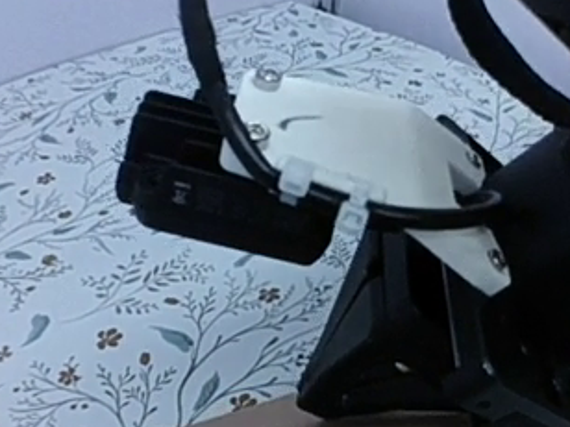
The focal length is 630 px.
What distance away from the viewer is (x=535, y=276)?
5.76 inches

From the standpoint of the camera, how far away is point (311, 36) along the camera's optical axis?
0.792 m

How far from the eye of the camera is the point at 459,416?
0.201 metres

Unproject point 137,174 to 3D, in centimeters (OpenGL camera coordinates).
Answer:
(-3.5, 0.9, -14.7)

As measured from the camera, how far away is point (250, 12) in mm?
868

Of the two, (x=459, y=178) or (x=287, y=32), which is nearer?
(x=459, y=178)

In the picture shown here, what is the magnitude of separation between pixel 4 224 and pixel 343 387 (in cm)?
35.3

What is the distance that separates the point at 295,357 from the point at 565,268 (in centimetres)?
23.5

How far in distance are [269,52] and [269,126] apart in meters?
0.620

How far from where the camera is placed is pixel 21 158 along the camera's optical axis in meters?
0.538

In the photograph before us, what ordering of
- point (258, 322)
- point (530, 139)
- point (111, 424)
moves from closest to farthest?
point (111, 424) < point (258, 322) < point (530, 139)

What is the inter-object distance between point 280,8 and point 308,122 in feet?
2.597

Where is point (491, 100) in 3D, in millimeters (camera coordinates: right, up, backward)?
(220, 124, -649)

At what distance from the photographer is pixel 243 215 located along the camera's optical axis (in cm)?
14.2

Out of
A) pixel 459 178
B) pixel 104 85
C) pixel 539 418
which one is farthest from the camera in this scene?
pixel 104 85

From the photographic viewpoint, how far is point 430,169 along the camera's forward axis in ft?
0.494

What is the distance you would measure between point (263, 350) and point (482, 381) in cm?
24.3

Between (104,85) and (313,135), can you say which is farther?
(104,85)

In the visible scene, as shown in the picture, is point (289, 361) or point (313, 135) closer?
point (313, 135)

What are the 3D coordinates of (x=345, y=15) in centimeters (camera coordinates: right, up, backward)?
(8.7, 30.9, -94.9)

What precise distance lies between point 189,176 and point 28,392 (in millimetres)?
254

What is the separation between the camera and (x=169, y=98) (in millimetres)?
153

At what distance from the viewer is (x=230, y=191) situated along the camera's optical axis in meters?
0.142
